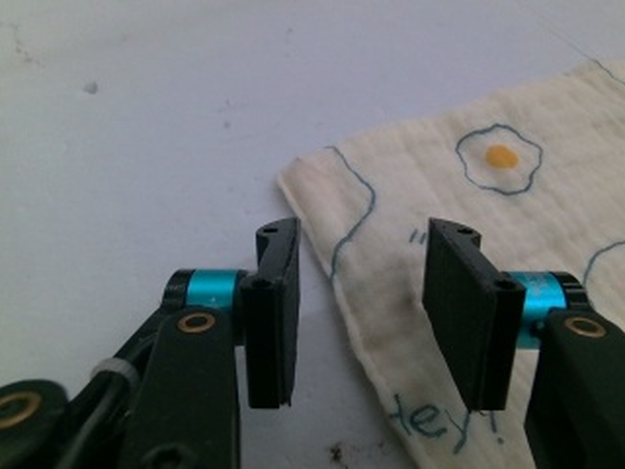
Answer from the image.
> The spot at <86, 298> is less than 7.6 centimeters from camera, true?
Nope.
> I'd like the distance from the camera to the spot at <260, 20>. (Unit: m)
That's 0.197 meters.
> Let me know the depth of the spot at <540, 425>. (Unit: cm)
Maybe 6.6 centimeters.
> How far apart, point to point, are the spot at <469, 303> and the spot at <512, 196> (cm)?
My estimate is 7.8 centimeters.
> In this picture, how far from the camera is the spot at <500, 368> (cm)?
6.9 centimeters or so.
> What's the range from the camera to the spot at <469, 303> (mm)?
Roughly 73 millimeters.
